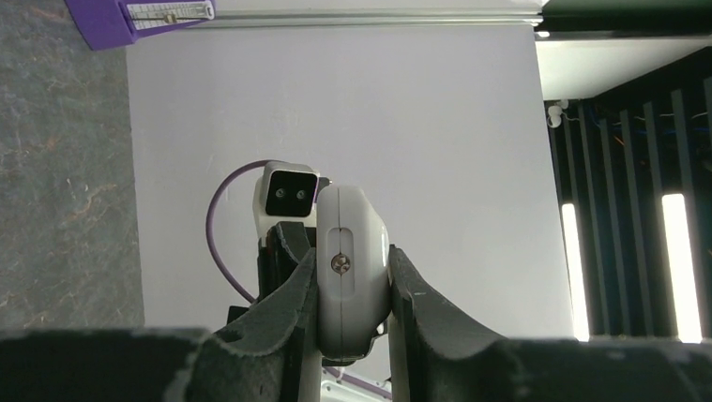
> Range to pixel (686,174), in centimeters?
Around 226.6cm
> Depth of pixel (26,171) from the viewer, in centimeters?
Around 47.1cm
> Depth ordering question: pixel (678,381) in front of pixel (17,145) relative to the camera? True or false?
True
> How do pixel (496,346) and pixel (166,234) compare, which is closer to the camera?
Pixel (496,346)
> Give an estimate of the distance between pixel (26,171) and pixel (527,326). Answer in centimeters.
Around 96.1cm
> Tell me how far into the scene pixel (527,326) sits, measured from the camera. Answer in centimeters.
Around 92.5cm
